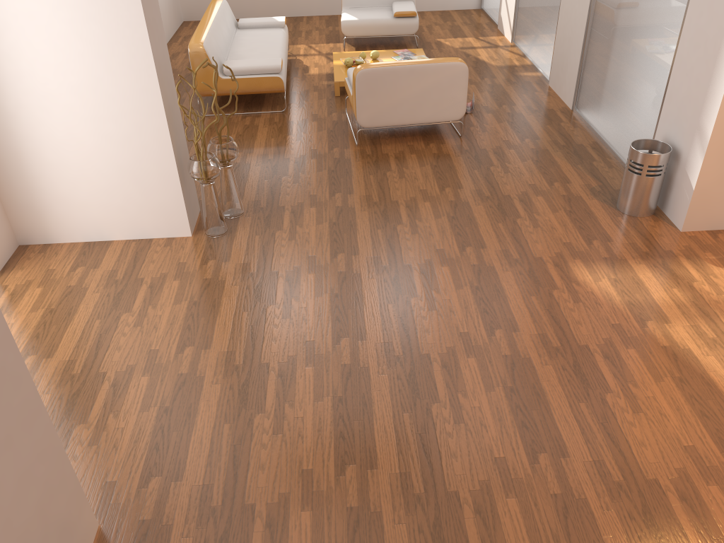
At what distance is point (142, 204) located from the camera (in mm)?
3972

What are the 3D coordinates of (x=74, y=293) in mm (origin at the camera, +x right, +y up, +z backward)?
(-1668, -129, -3638)

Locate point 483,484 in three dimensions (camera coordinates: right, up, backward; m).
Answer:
(0.49, -0.85, -2.50)

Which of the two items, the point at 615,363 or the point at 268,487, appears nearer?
the point at 268,487

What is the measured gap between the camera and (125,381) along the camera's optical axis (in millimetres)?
3037

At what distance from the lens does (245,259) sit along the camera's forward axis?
3884mm

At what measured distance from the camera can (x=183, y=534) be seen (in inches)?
93.0

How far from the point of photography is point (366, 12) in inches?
298

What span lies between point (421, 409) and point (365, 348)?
0.49 m

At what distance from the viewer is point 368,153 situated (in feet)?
16.8

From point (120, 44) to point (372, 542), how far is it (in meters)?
2.83

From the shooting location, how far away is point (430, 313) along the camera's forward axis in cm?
340

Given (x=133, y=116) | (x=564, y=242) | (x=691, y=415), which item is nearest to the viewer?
(x=691, y=415)

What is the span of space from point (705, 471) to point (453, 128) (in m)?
3.66

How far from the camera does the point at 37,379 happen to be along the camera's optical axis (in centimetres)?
306

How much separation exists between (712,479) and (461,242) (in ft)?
6.40

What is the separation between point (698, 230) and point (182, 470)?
3393mm

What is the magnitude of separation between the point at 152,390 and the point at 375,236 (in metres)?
1.72

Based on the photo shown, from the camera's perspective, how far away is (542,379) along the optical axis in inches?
117

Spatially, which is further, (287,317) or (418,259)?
(418,259)

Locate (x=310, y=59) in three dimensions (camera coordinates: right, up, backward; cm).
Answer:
(-60, 245, -727)

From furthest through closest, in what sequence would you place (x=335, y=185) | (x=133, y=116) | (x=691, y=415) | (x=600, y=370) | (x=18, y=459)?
(x=335, y=185) → (x=133, y=116) → (x=600, y=370) → (x=691, y=415) → (x=18, y=459)
